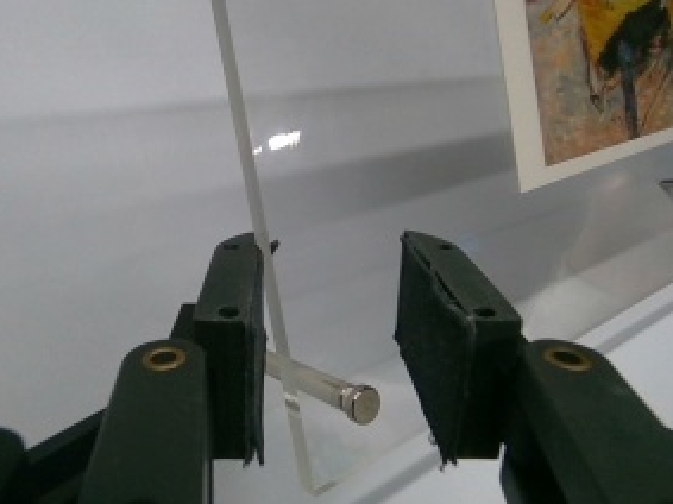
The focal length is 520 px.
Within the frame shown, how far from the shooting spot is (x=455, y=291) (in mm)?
85

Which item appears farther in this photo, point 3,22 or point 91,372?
point 3,22

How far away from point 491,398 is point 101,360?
10.9cm

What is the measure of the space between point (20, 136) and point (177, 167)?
5.8 centimetres

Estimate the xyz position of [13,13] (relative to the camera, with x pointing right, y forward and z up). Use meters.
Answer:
(-0.146, 0.214, 0.108)

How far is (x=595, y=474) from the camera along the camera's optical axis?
5.5cm

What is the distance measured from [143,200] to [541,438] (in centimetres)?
15.4

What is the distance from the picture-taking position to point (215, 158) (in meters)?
0.207

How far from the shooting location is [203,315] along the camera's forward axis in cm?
7.5

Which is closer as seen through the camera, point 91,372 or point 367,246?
point 91,372

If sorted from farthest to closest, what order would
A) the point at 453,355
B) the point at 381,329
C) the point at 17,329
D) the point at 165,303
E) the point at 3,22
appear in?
1. the point at 3,22
2. the point at 381,329
3. the point at 165,303
4. the point at 17,329
5. the point at 453,355

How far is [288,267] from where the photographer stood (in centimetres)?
18.0

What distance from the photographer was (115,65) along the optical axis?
21.9 centimetres

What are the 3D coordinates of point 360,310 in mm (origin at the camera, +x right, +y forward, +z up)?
(8, 183, -20)

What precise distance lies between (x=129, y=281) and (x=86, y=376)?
0.112ft

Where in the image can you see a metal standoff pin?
(326, 388)

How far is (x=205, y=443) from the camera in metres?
0.056

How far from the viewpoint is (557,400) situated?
66mm
